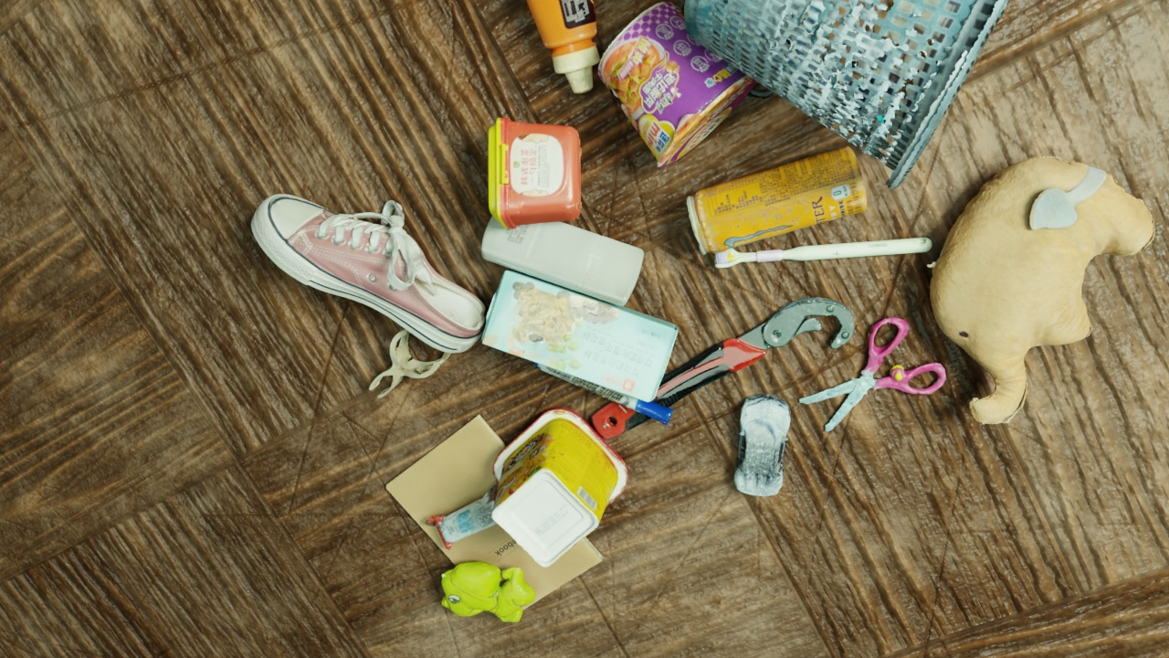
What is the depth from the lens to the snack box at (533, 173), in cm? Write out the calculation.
Edge pixels: (507, 118), (508, 229)
Real size across the view ~ 9.9 cm
Size in the image = sqrt((508 - 507)**2 + (229 - 118)**2) = 111 px
Focal length ~ 840 px
Depth = focal length * real size / size in the image = 840 * 9.9 / 111 = 74.9 cm
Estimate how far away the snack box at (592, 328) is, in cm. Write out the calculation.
Edge pixels: (489, 306), (667, 365)
Real size across the view ~ 17.9 cm
Size in the image = sqrt((667 - 489)**2 + (365 - 306)**2) = 188 px
Depth = focal length * real size / size in the image = 840 * 17.9 / 188 = 80.0 cm
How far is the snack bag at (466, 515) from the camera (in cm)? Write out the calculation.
Edge pixels: (426, 523), (496, 489)
Real size across the view ~ 8.2 cm
Size in the image = sqrt((496 - 426)**2 + (523 - 489)**2) = 78 px
Depth = focal length * real size / size in the image = 840 * 8.2 / 78 = 88.3 cm
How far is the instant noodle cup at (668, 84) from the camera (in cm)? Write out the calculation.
Edge pixels: (618, 34), (713, 129)
Real size across the view ~ 11.2 cm
Size in the image = sqrt((713 - 618)**2 + (129 - 34)**2) = 134 px
Depth = focal length * real size / size in the image = 840 * 11.2 / 134 = 70.2 cm
